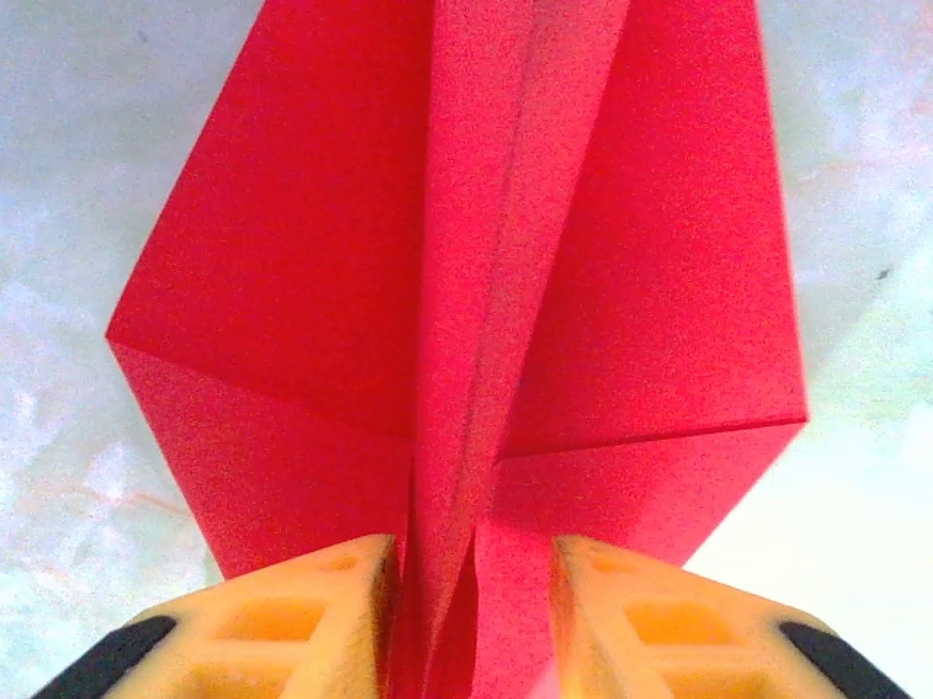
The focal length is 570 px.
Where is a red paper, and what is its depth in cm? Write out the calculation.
Location: (575, 211)
Opposite edges: (114, 348), (796, 348)
Size in pixels = 796 − 114 = 682 px
True size ≈ 12.3 cm
Distance = focal length × true size ÷ size in pixels = 570 × 12.3 ÷ 682 = 10.3 cm
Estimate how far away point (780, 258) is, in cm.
10.4
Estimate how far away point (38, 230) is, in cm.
10.5
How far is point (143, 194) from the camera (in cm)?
10.5
